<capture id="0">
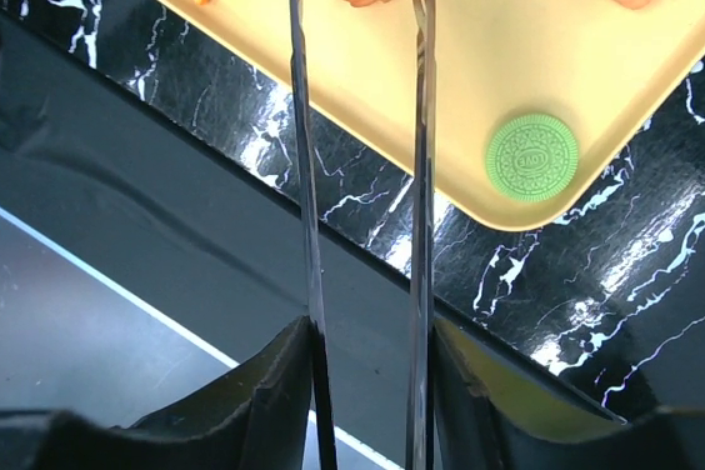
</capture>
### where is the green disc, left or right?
right

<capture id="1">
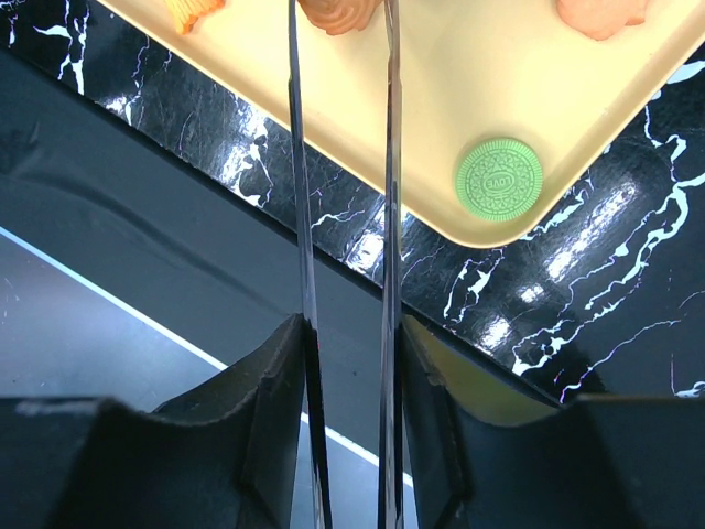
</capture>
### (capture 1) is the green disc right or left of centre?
right

